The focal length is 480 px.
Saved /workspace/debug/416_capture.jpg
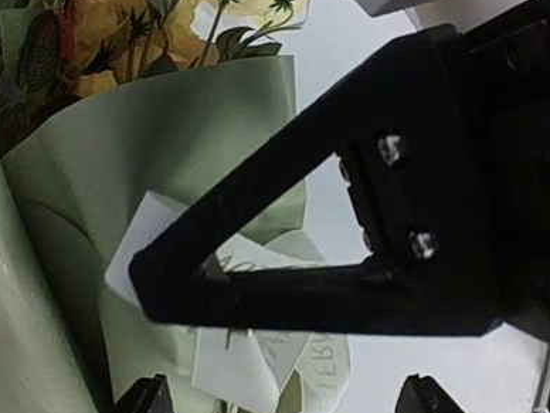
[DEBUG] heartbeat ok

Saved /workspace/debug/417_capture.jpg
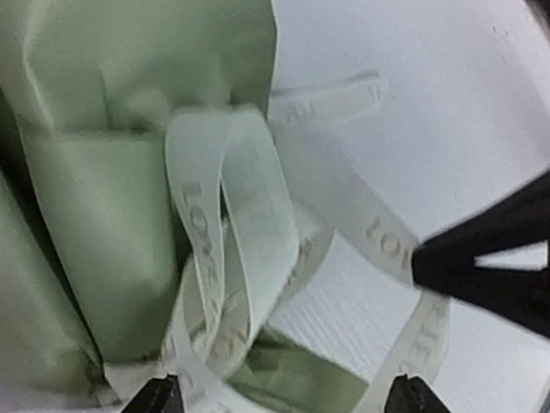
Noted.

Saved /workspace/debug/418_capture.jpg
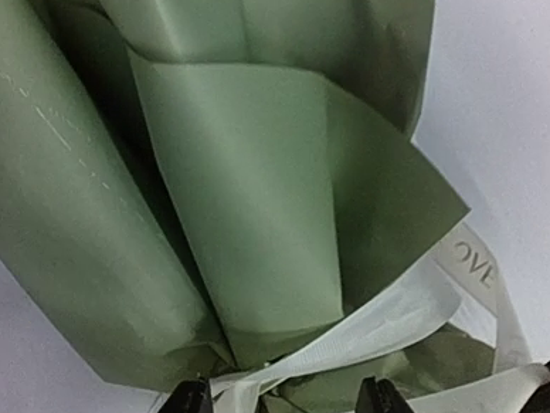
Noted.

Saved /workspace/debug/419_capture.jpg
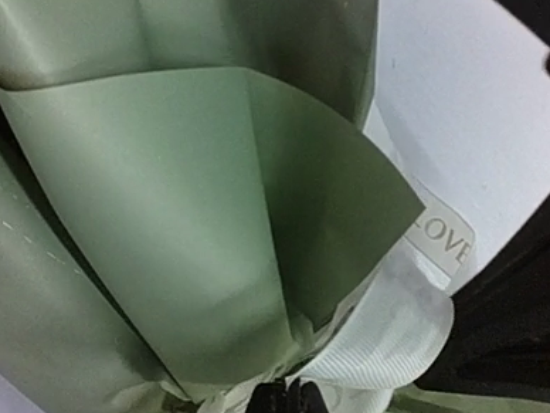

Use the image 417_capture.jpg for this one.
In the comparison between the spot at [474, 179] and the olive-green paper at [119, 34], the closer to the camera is the olive-green paper at [119, 34].
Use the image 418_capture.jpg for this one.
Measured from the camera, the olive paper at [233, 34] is 10.5 cm away.
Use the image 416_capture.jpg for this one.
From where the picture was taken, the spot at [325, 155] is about 9.5 cm away.
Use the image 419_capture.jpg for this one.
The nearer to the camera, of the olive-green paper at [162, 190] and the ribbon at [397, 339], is the olive-green paper.
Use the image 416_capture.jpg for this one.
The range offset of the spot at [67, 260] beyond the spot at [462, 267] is 5.1 cm.
